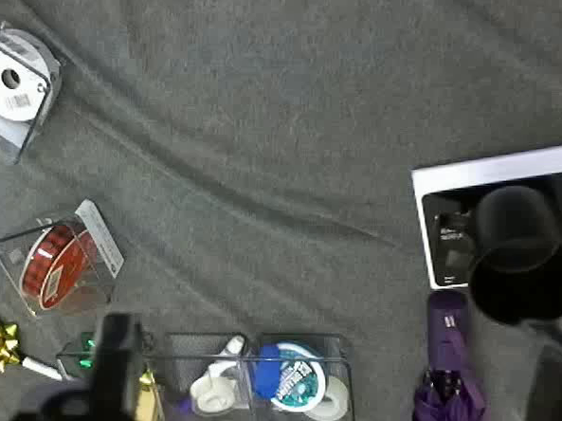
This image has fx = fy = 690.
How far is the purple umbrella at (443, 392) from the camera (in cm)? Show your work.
Actual size ≈ 6.6 cm
Opposite edges: (417, 390), (483, 396)
Size in the image = √((483 − 417)² + (396 − 390)²) = 66 px
Depth = focal length × actual size / size in the image = 690 × 6.6 / 66 = 69.0 cm
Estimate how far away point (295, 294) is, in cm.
74.5
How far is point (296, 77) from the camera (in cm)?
62.2
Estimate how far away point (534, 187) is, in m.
0.598
